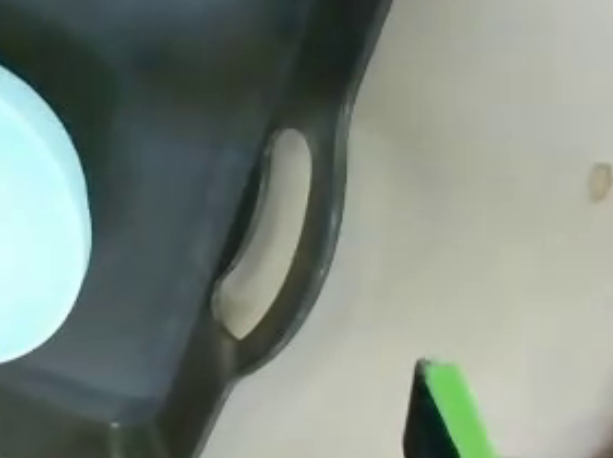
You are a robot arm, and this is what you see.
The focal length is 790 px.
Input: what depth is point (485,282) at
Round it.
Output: The depth is 29 centimeters.
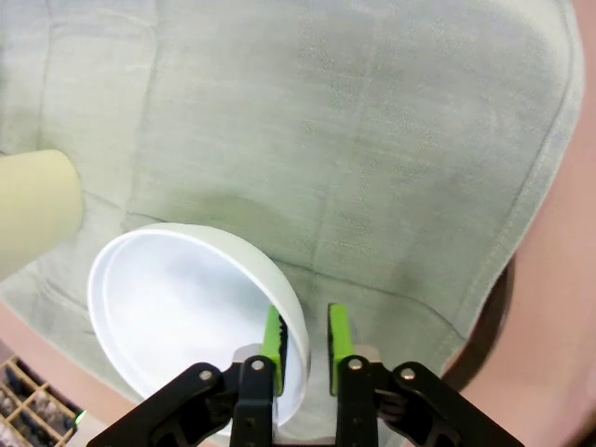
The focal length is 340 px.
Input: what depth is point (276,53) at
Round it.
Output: The depth is 14 centimeters.
